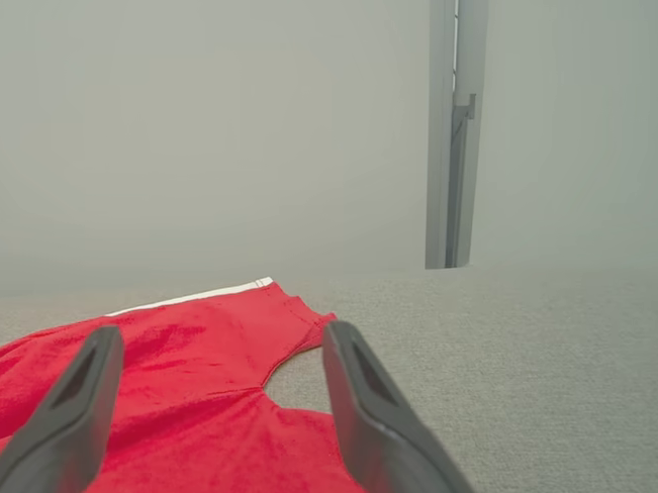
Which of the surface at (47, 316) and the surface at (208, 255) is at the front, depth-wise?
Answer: the surface at (47, 316)
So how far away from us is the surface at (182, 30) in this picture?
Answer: approximately 712 millimeters
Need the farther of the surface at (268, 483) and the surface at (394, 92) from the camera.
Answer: the surface at (394, 92)
